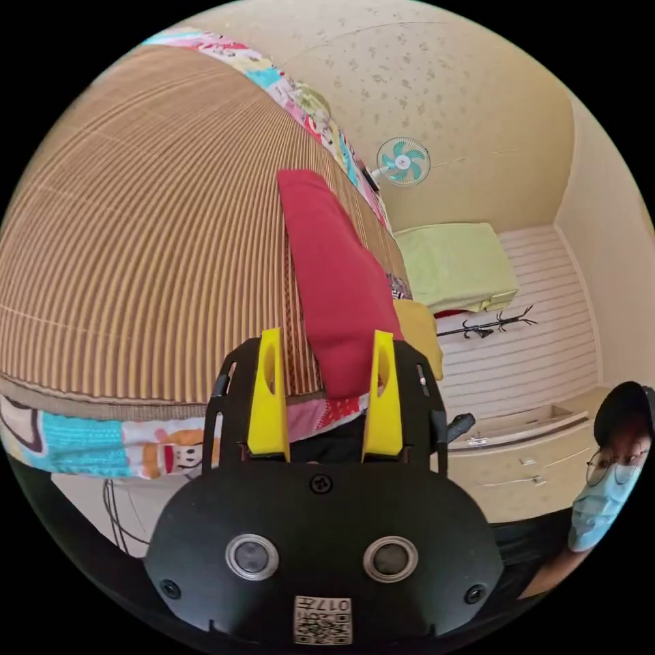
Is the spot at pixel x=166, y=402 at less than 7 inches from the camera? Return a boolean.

true

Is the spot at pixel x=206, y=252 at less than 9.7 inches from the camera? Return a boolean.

true

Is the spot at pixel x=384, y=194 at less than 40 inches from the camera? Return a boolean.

false

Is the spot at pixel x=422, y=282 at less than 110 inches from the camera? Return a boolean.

true

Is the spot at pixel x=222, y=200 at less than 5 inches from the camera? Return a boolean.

false

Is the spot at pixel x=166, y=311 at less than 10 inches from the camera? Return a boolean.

true

